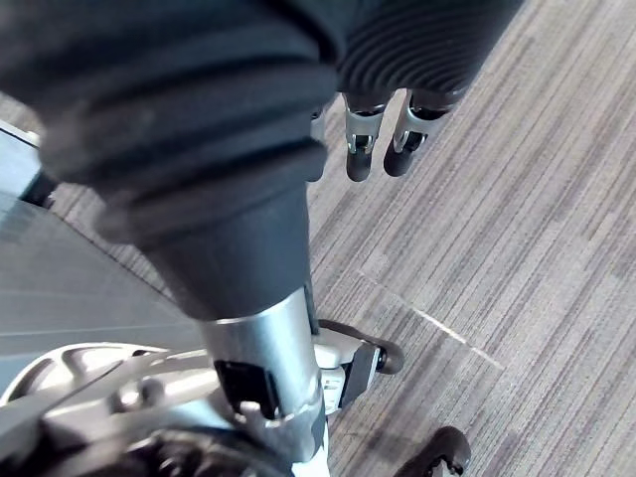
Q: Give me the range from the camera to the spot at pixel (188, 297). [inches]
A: 2.5 inches
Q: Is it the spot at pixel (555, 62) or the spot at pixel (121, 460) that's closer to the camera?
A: the spot at pixel (121, 460)
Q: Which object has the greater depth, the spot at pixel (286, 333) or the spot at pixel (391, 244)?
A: the spot at pixel (391, 244)
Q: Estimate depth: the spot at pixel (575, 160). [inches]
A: 21.2 inches
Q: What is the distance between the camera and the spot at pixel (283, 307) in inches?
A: 2.8 inches
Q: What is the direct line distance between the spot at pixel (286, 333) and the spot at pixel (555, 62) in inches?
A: 31.2 inches
